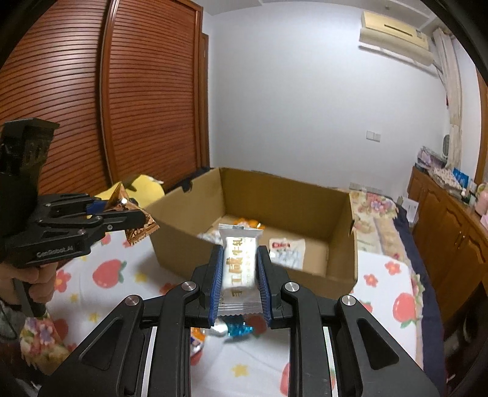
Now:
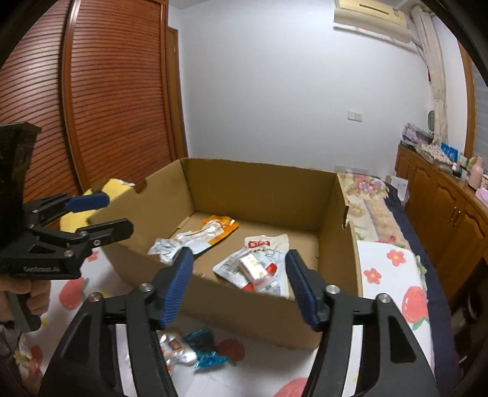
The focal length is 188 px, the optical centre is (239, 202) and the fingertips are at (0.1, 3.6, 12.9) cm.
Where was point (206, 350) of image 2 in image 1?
[236, 321]
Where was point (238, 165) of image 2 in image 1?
[267, 178]
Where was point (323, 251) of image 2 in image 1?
[332, 255]
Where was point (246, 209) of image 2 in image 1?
[271, 215]
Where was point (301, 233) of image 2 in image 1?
[315, 240]
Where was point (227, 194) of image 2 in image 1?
[256, 201]
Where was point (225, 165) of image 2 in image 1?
[256, 176]
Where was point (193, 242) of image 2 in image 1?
[226, 239]
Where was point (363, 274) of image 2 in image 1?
[363, 277]
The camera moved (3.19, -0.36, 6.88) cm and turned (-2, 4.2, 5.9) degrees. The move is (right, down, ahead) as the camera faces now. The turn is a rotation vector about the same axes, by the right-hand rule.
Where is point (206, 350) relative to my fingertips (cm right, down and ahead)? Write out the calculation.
Same point in image 1: (236, 321)
Lens distortion: too large to triangulate
Depth by eye ≈ 15.5 cm
Right of the camera ≈ -3.5 cm
Down from the camera ≈ 16.0 cm
From the fingertips = (right, down, depth) - fingertips = (-3.5, 16.0, 15.5) - (0.1, 3.6, 12.9) = (-3.6, 12.4, 2.6) cm
Would the fingertips close on that exact spot? no
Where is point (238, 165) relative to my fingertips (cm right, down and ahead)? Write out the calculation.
Same point in image 1: (267, 178)
Lens distortion: too large to triangulate
Depth by eye ≈ 32.9 cm
Right of the camera = (x - centre x) * depth / focal length = (238 - 239) * 32.9 / 188 = -0.2 cm
Down from the camera = (y - centre y) * depth / focal length = (165 - 202) * 32.9 / 188 = -6.5 cm
From the fingertips = (right, down, depth) - fingertips = (-0.2, -6.5, 32.9) - (0.1, 3.6, 12.9) = (-0.3, -10.1, 20.0) cm
Would the fingertips close on that exact spot? no
